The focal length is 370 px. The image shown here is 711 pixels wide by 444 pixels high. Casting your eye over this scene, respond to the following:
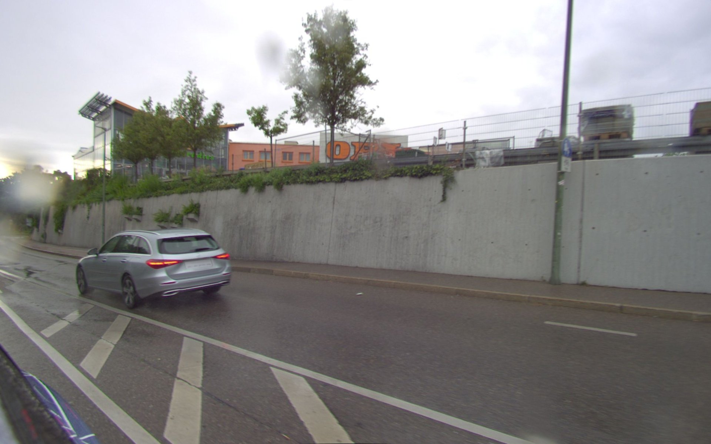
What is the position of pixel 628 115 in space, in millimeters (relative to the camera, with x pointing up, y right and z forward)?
(2181, 5938, 7879)

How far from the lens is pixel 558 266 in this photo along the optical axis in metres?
7.49

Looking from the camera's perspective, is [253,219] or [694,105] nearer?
[694,105]

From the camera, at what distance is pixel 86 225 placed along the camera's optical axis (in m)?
30.1

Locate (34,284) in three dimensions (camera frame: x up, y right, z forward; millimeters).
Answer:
(-1723, -8736, 10238)

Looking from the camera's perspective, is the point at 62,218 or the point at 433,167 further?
the point at 62,218

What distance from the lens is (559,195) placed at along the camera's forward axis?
780cm

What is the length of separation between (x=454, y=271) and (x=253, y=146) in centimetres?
3986

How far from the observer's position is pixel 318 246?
39.1 feet

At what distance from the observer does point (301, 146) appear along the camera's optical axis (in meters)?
44.9

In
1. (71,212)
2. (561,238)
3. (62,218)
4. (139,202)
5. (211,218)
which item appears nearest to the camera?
(561,238)

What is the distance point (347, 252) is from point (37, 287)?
8.29m

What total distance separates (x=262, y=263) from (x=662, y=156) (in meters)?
7.62

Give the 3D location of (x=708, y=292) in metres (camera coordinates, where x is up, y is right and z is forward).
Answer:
(-1.18, 6.04, 6.22)

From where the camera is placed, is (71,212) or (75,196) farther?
(75,196)

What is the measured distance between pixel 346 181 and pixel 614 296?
286 inches

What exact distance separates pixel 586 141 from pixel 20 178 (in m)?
100.0

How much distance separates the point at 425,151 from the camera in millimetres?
11653

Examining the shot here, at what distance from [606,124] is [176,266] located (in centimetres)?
911

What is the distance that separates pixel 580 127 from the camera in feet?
25.6

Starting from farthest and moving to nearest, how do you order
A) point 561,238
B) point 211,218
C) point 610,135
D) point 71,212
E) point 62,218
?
1. point 62,218
2. point 71,212
3. point 211,218
4. point 610,135
5. point 561,238

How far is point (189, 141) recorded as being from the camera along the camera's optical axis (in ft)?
68.3

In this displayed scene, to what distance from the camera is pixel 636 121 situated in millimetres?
7253
